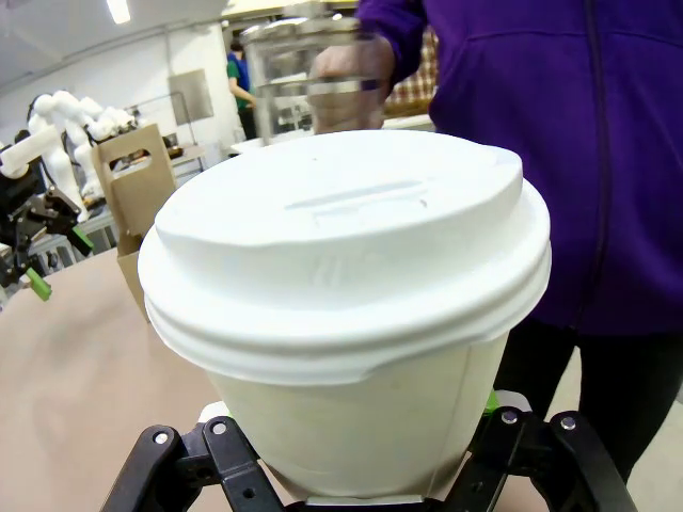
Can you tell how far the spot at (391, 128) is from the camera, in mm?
Depth: 1618 mm.
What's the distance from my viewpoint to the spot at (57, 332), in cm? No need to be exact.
Approximately 46 cm.
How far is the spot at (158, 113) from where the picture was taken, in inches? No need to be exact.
I'd estimate 215 in.
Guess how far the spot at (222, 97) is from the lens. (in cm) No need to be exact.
583 cm from the camera.
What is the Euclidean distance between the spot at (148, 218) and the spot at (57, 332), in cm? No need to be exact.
23 cm
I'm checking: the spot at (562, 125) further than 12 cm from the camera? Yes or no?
Yes.
